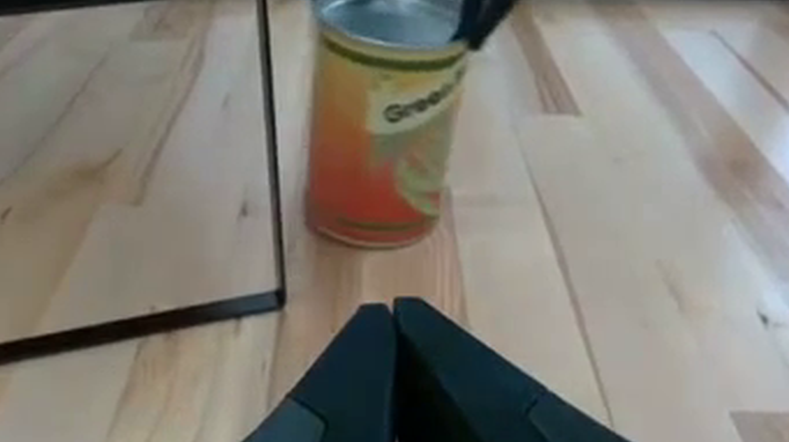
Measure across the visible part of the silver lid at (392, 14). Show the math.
Real span ≈ 6.0 cm
Edge pixels: (315, 5), (457, 23)
Span in the image = sqrt((457 - 315)^2 + (23 - 5)^2) = 143 px
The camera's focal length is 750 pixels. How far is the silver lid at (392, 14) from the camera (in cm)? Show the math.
Distance = focal length * real span / span in the image = 750 * 6.0 / 143 = 31.5 cm
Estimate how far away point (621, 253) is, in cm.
34.2
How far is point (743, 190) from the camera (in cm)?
38.5
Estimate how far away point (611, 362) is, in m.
0.289
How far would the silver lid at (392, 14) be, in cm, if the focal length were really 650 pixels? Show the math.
Distance = focal length * real span / span in the image = 650 * 6.0 / 143 = 27.3 cm
